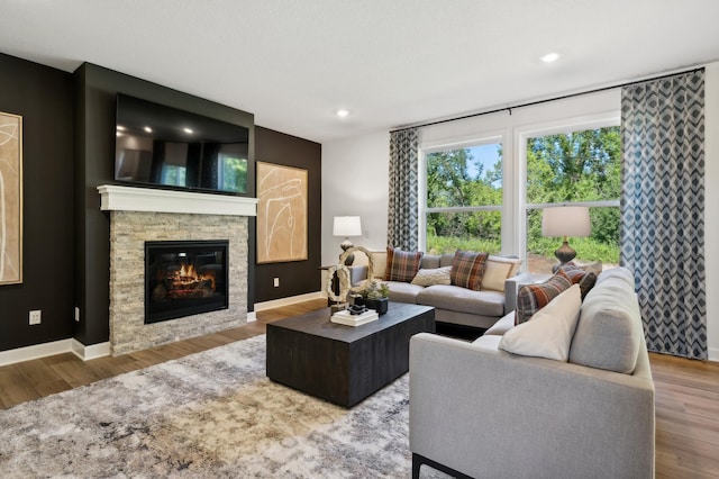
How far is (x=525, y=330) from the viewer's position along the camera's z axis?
1429 millimetres

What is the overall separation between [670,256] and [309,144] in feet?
15.5

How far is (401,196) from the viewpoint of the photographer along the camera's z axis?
5043 millimetres

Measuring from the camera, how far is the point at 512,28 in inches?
104

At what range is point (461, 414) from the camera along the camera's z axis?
1.49 meters

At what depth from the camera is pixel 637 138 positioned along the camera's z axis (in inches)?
138

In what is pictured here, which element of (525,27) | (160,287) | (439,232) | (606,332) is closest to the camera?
(606,332)

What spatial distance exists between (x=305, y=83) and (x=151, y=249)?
2207mm

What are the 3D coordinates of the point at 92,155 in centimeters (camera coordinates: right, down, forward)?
(-236, -74, 328)

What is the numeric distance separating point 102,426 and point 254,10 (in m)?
2.71

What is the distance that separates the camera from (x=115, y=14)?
8.18ft

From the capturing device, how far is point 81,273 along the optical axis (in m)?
3.33

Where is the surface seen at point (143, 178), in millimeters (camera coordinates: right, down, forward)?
(-2041, -578, 3504)

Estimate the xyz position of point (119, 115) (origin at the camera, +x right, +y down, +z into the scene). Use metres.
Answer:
(-2.15, -1.11, 3.32)

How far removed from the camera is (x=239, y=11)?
8.09 ft

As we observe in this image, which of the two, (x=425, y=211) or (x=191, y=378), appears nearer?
(x=191, y=378)

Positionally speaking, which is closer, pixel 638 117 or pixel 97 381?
pixel 97 381

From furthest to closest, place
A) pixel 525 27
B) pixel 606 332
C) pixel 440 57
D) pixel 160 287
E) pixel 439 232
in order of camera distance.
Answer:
pixel 439 232 > pixel 160 287 > pixel 440 57 > pixel 525 27 > pixel 606 332

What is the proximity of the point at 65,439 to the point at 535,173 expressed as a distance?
4636 millimetres

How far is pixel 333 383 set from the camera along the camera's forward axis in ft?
7.73

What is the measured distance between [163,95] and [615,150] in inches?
183

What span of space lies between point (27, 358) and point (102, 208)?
1.42 metres

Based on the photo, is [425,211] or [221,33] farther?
[425,211]
